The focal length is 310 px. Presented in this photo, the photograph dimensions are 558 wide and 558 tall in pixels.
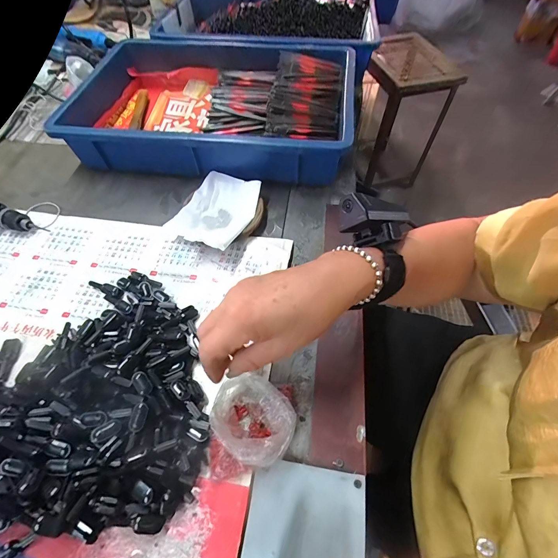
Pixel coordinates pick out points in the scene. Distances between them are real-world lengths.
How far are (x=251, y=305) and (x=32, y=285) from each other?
33.4 centimetres

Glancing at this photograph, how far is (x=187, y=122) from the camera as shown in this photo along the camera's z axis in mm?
561

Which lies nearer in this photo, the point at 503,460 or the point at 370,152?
the point at 503,460

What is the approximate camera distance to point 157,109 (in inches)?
23.17

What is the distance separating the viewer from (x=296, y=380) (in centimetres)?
31.7

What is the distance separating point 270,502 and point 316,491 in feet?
0.127

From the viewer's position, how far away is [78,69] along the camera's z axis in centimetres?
58.1

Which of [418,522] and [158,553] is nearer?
[158,553]

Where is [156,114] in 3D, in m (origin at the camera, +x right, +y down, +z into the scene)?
(-0.229, -0.307, 0.581)

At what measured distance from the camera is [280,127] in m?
0.427

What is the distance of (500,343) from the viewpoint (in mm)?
397

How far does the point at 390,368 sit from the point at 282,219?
0.915ft

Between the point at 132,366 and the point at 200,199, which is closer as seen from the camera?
the point at 132,366

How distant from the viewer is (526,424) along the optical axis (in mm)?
238

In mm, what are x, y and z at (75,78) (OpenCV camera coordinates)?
(-383, -378, 586)

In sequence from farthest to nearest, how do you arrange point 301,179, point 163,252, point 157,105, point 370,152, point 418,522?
point 370,152, point 157,105, point 301,179, point 163,252, point 418,522

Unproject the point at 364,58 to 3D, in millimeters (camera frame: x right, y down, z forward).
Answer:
(167, -430, 608)

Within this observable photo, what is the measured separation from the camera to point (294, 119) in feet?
1.451

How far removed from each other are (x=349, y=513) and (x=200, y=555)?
0.123m

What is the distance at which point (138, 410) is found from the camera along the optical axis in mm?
269

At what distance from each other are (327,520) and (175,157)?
0.461 meters

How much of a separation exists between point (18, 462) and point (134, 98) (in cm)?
61.0

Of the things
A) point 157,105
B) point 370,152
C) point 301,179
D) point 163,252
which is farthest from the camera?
point 370,152
